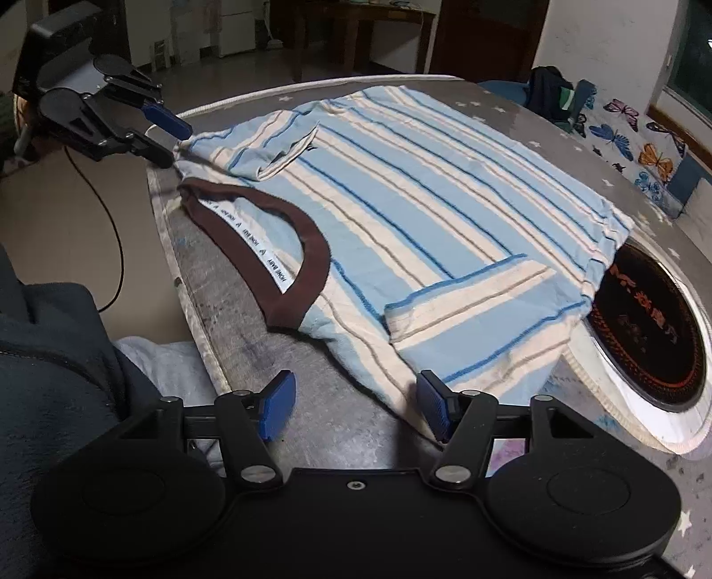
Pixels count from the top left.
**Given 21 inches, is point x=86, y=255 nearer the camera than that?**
No.

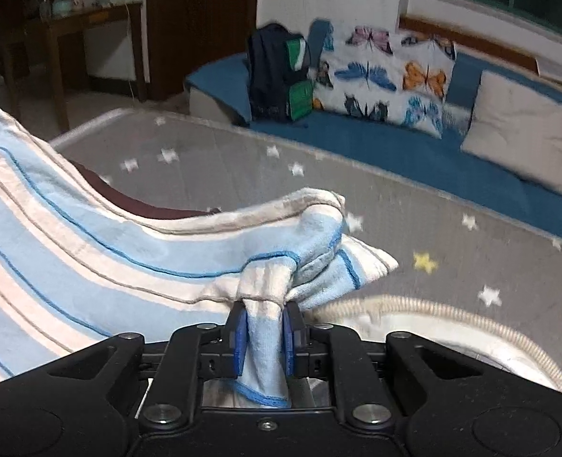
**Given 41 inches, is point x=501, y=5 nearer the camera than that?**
No.

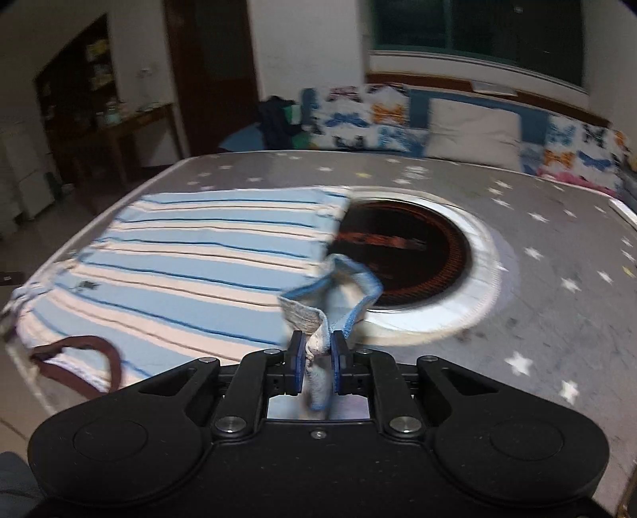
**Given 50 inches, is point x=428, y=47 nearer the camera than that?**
No.

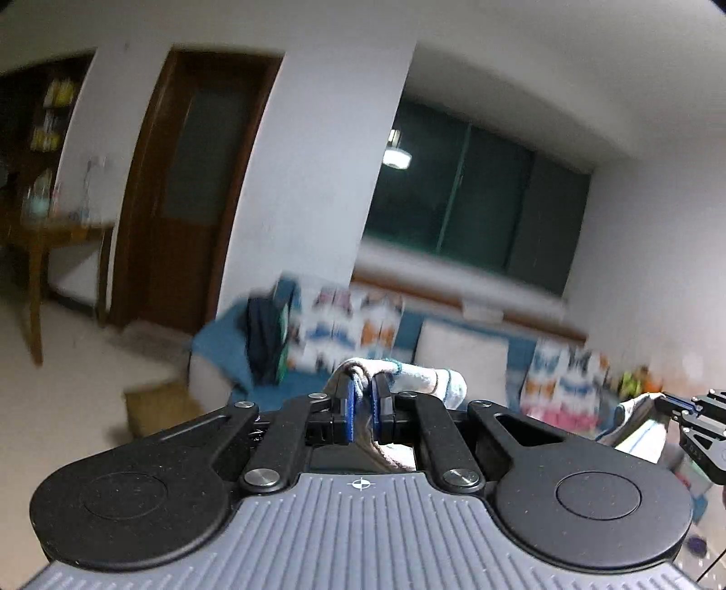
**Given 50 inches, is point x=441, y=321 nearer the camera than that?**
No.

